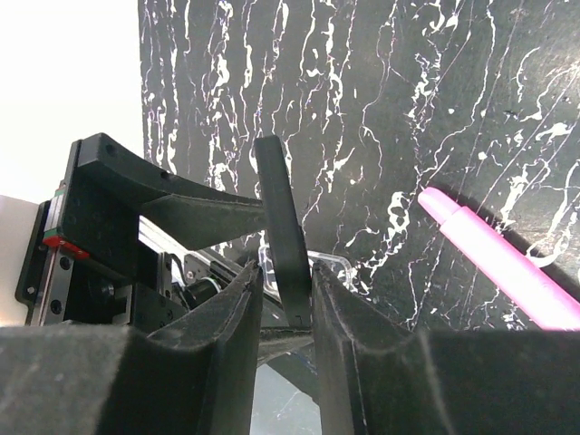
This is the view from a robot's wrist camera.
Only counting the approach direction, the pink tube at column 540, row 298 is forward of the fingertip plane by five centimetres.
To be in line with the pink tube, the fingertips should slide twenty centimetres right.
